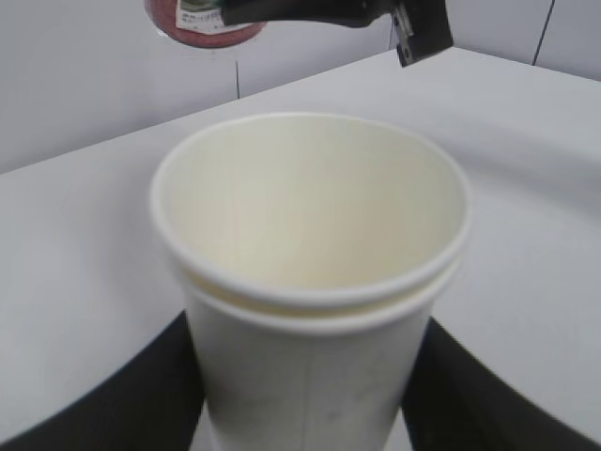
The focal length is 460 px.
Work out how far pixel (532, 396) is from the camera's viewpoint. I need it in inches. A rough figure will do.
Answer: 8
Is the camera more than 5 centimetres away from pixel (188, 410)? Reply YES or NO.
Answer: YES
